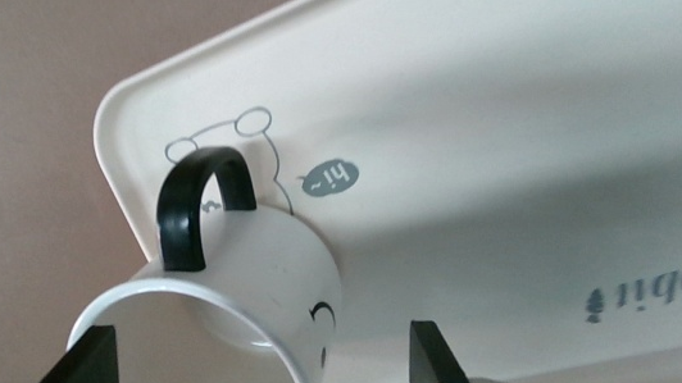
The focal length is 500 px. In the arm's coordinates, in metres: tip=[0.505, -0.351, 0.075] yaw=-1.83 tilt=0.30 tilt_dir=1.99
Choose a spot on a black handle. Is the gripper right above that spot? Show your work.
Black handle: pixel (192, 205)
Where the gripper would land: (281, 301)
Gap right in the image ≈ -0.030 m
Gap up in the image ≈ 0.039 m
Image right, in the arm's axes = (cos(yaw), sin(yaw)) = (cos(-1.83), sin(-1.83)) = (-0.256, -0.967)
Image up, in the arm's axes = (-sin(yaw), cos(yaw)) = (0.967, -0.256)
Move = gap right × image right + gap up × image up = -0.030 × (-0.256, -0.967) + 0.039 × (0.967, -0.256) = (0.045, 0.019) m
Target = tip + move = (0.505, -0.351) + (0.045, 0.019) = (0.550, -0.332) m
Distance to move = √(0.045² + 0.019²) = 0.049 m
Lined up (within 0.02 m)? 0.049 ≥ 0.02, so no
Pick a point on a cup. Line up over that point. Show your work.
Cup: pixel (267, 264)
Where the gripper would land: (281, 301)
Gap right in the image ≈ -0.008 m
Gap up in the image ≈ 0.010 m
Image right, in the arm's axes = (cos(yaw), sin(yaw)) = (cos(-1.83), sin(-1.83)) = (-0.256, -0.967)
Image up, in the arm's axes = (-sin(yaw), cos(yaw)) = (0.967, -0.256)
Move = gap right × image right + gap up × image up = -0.008 × (-0.256, -0.967) + 0.010 × (0.967, -0.256) = (0.012, 0.005) m
Target = tip + move = (0.505, -0.351) + (0.012, 0.005) = (0.517, -0.346) m
Distance to move = √(0.012² + 0.005²) = 0.013 m
Lined up before moving (within 0.02 m)? 0.013 < 0.02, so yes
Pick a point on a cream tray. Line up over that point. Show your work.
Cream tray: pixel (499, 76)
Where the gripper would land: (281, 301)
Gap right in the image ≈ 0.077 m
Gap up in the image ≈ 0.075 m
Image right, in the arm's axes = (cos(yaw), sin(yaw)) = (cos(-1.83), sin(-1.83)) = (-0.256, -0.967)
Image up, in the arm's axes = (-sin(yaw), cos(yaw)) = (0.967, -0.256)
Move = gap right × image right + gap up × image up = 0.077 × (-0.256, -0.967) + 0.075 × (0.967, -0.256) = (0.053, -0.094) m
Target = tip + move = (0.505, -0.351) + (0.053, -0.094) = (0.558, -0.445) m
Distance to move = √(0.053² + (-0.094)²) = 0.108 m
Lined up before moving (within 0.02 m)? 0.108 ≥ 0.02, so no
